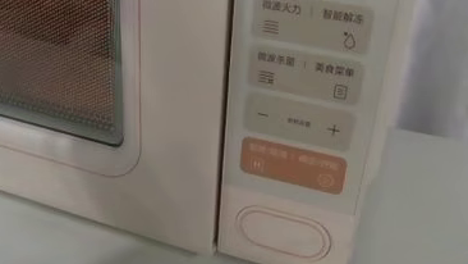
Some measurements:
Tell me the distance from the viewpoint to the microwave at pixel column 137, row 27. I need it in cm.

27.1 cm

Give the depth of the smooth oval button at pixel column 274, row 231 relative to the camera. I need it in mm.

295 mm

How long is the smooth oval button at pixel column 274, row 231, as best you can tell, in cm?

5.6 cm

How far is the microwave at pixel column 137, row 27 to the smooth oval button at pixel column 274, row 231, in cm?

13.9 cm

